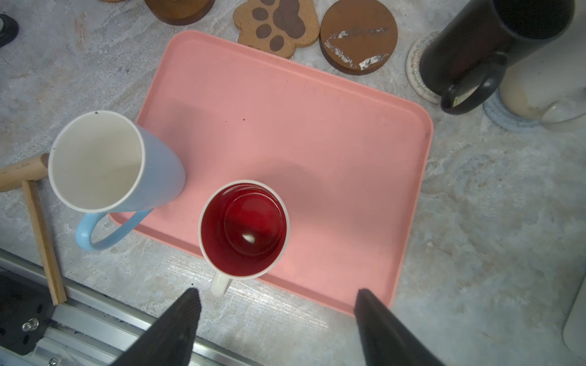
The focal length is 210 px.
the black cup at (497,31) lateral offset from the gripper axis:
right 8.0 in
forward gap from the gripper tips along the gripper's pointing direction to the paw coaster at (277,26):
12.9 in
the black cup at (497,31) along-axis distance ahead of gripper:
6.8 in
claw alignment to the paw coaster at (277,26):
left 0.3 in, then up 5.9 in
vertical error from the gripper axis to the black cup at (497,31), wrist view:
up 4.8 in
